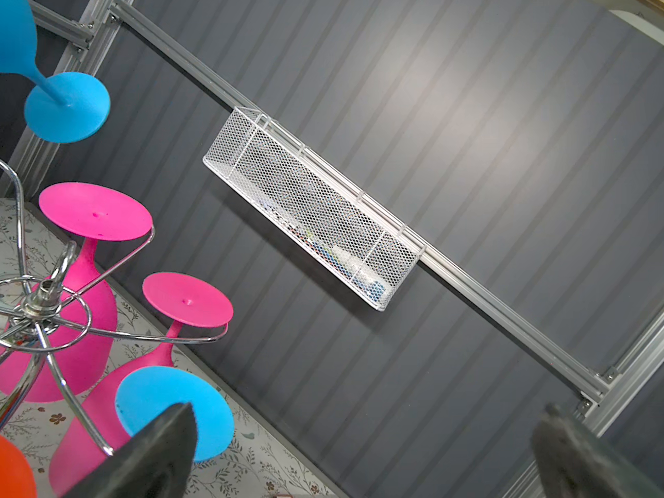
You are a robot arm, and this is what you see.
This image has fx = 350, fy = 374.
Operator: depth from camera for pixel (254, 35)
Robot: Around 69.4 cm
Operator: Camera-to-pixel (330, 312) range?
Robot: Around 70.4 cm
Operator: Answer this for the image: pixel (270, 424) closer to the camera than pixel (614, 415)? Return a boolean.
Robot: False
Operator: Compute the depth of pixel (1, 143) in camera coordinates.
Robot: Around 80.5 cm
